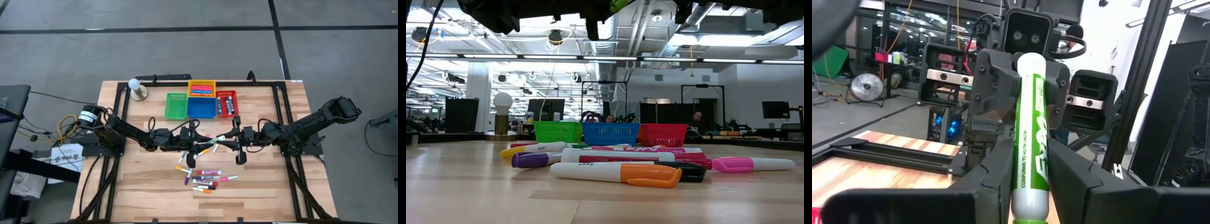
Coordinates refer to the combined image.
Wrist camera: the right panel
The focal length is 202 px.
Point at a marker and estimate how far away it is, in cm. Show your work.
Position in the image: (1029, 124)
Edges: (1014, 138), (1047, 139)
Apparent size = sqrt((1047 - 1014)^2 + (139 - 138)^2) = 33 px
Real size: about 1.6 cm
Depth = focal length * real size / apparent size = 202 * 1.6 / 33 = 9.8 cm
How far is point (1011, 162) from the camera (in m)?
0.084
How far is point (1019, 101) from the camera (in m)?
0.114
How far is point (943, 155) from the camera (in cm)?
58.2
